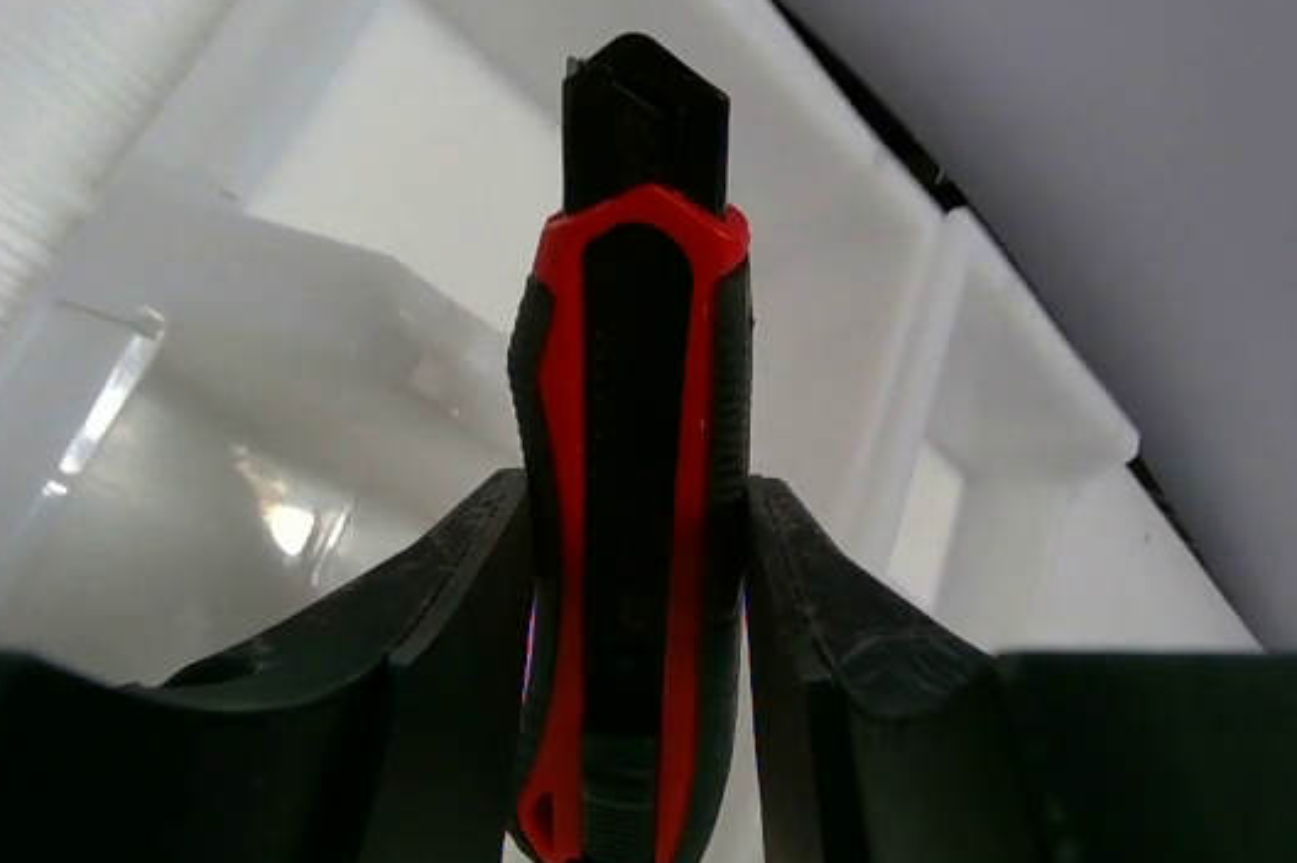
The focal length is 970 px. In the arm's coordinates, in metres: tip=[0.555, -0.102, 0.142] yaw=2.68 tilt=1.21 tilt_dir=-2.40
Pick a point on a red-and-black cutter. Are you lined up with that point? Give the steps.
Red-and-black cutter: pixel (638, 356)
Spot straight below the gripper: (322, 519)
Error right in the image ≈ -0.020 m (as if seen from straight overhead; perspective puts the point's pixel right of the landing spot)
Error up in the image ≈ 0.016 m
Image right, in the arm's axes = (cos(yaw), sin(yaw)) = (cos(2.68), sin(2.68)) = (-0.895, 0.445)
Image up, in the arm's axes = (-sin(yaw), cos(yaw)) = (-0.445, -0.895)
Move = error right × image right + error up × image up = -0.020 × (-0.895, 0.445) + 0.016 × (-0.445, -0.895) = (0.011, -0.023) m
Goal = tip + move = (0.555, -0.102) + (0.011, -0.023) = (0.566, -0.125) m
Length of the move = √(0.011² + (-0.023)²) = 0.025 m
Lined up (within 0.02 m)? 0.025 ≥ 0.02, so no
